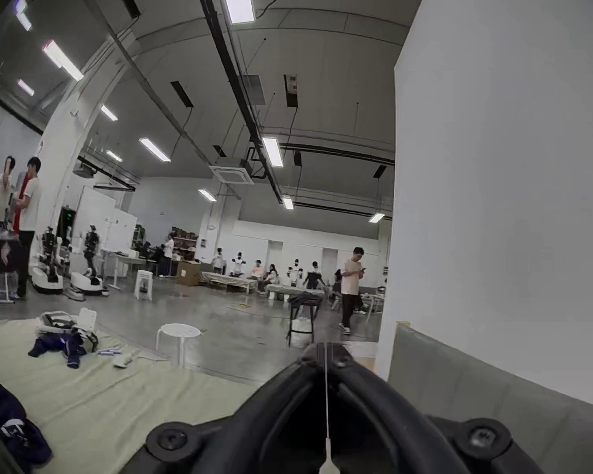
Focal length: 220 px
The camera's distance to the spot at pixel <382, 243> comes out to eight hundred sixty-eight centimetres.
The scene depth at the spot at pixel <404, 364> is seventy centimetres.
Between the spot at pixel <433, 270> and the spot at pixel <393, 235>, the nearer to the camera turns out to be the spot at pixel <433, 270>.
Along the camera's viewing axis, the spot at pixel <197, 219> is nine hundred thirty-eight centimetres out.
